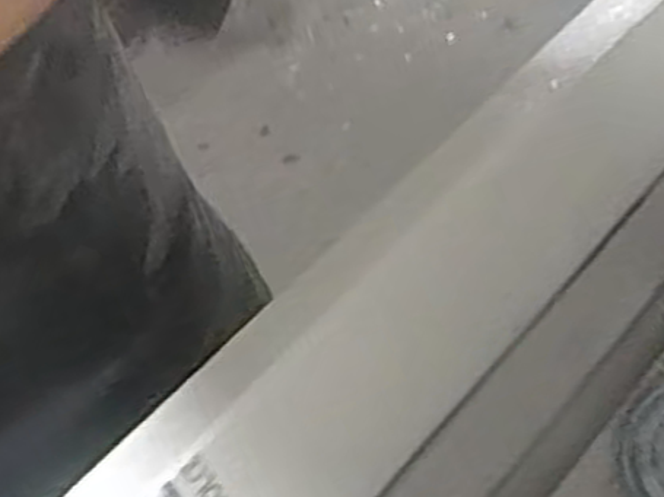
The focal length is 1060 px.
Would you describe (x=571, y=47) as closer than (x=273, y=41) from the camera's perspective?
Yes

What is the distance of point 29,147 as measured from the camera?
1.614ft

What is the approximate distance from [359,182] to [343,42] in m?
0.249

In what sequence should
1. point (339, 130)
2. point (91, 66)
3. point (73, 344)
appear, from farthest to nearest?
point (339, 130) → point (73, 344) → point (91, 66)

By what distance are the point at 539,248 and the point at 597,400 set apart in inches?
3.20

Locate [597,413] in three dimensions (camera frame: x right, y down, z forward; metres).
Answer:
(0.118, 0.073, 0.469)

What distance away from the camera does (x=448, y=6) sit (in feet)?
4.918

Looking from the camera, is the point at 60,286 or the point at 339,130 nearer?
the point at 60,286

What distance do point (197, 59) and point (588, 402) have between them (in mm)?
1069

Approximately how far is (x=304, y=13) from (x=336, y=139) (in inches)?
8.53

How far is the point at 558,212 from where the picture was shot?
1.716 ft

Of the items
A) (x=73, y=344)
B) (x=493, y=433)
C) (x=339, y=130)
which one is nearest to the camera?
(x=493, y=433)

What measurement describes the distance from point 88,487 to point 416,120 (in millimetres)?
1077

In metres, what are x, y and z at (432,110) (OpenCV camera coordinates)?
(0.136, -0.187, 1.409)

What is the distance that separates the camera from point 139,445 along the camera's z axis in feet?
1.222

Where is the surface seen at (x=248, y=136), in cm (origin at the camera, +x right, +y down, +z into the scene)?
(-10.8, -14.8, 138.6)

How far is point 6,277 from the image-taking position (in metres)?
0.530

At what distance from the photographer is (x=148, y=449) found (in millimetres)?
372

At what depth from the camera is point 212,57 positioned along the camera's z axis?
1.449 metres

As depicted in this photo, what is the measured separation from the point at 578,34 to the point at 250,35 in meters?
1.027

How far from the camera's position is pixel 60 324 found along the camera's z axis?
0.587 m

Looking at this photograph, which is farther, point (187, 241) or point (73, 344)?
point (187, 241)

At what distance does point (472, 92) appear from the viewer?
1402mm
